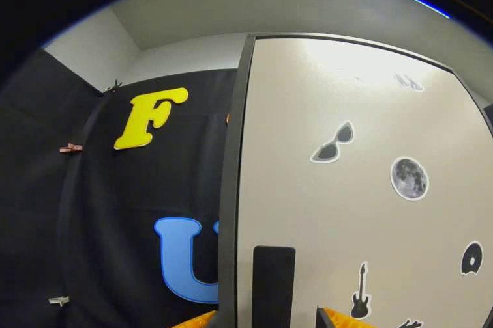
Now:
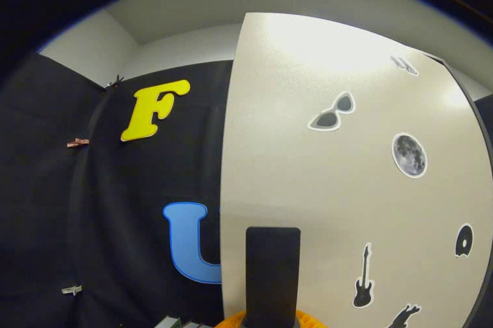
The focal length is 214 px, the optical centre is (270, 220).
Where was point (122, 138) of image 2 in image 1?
[115, 146]
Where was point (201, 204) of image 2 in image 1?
[195, 220]
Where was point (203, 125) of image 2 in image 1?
[199, 136]
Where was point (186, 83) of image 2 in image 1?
[184, 91]
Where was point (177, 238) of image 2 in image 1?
[168, 254]
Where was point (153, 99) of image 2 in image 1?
[150, 106]
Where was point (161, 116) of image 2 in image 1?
[156, 124]
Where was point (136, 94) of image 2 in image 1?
[133, 100]
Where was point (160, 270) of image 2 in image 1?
[149, 286]
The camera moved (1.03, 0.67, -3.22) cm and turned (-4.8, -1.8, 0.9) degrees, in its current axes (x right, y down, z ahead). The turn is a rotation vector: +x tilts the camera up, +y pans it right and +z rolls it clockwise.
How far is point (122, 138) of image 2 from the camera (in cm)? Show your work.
In image 1: (115, 146)
Lens distortion: too large to triangulate
Depth ≈ 63.2 cm
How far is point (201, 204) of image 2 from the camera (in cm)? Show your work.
In image 1: (195, 220)
Lens distortion: small
With the camera's turn undone = (195, 220) rotated by (4.8, 1.8, -0.9) degrees = (202, 203)
Parallax in x = 202 − 201 = 1 px, too small to triangulate
Depth ≈ 65.8 cm
